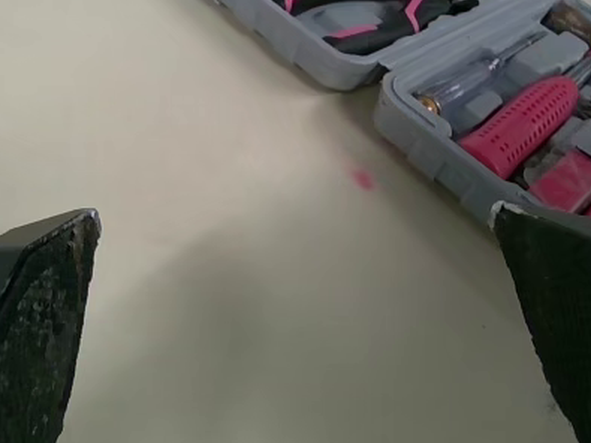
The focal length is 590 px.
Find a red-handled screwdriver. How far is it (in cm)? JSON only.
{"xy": [516, 130], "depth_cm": 23.2}
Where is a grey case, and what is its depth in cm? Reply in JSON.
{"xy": [416, 62], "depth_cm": 24.8}
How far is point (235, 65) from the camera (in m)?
0.25
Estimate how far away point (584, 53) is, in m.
0.30
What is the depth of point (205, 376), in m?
0.15
